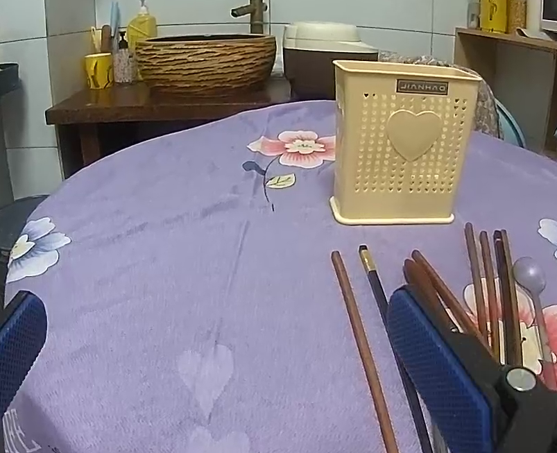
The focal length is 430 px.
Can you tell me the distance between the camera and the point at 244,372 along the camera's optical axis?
25.4 cm

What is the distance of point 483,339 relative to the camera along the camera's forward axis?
0.275 meters

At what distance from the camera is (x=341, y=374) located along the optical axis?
0.838ft

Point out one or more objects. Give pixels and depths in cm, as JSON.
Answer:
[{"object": "purple floral tablecloth", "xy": [188, 259], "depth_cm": 36.0}, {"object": "cream perforated utensil holder", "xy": [401, 148], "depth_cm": 39.0}, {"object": "basin counter", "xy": [209, 64], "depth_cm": 93.0}]

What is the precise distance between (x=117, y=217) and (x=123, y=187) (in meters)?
0.075

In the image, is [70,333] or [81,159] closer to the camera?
[70,333]

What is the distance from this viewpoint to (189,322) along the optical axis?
0.291 metres

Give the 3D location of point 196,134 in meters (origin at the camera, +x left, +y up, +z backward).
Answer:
(0.133, 0.149, -0.675)

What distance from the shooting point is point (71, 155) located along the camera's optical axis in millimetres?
1033

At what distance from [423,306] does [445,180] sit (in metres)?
0.343

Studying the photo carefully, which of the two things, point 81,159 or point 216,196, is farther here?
point 81,159

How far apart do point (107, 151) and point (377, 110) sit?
83.4cm

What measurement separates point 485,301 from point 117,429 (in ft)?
0.926

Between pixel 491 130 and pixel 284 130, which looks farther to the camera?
pixel 491 130

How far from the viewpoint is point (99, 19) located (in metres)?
1.206

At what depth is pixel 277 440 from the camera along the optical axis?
8.27 inches

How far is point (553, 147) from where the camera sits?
114.1 centimetres

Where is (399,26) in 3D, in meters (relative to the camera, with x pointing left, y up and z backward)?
(-0.446, 0.678, -1.330)
